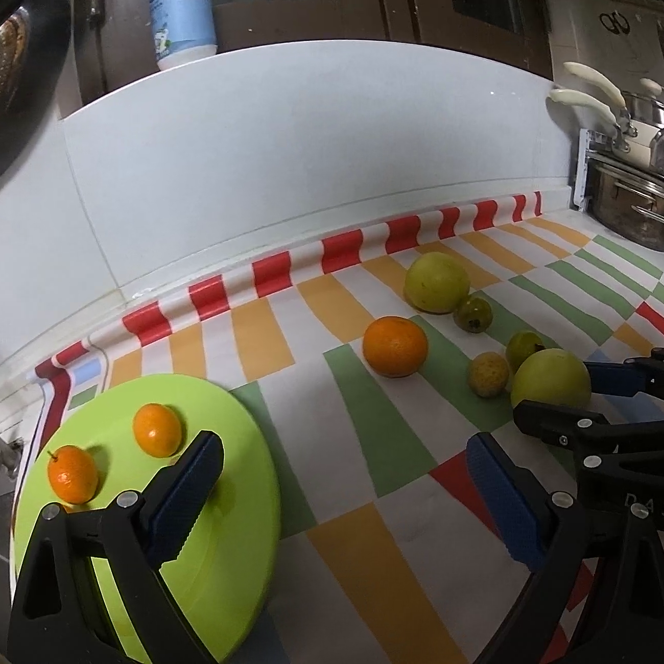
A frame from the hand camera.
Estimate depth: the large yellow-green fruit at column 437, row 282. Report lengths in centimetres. 22.3 centimetres
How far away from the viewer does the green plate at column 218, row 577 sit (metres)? 0.106 metres
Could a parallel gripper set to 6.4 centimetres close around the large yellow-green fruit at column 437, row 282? Yep
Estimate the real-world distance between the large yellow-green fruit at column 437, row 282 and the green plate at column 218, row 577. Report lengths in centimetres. 23.0 centimetres
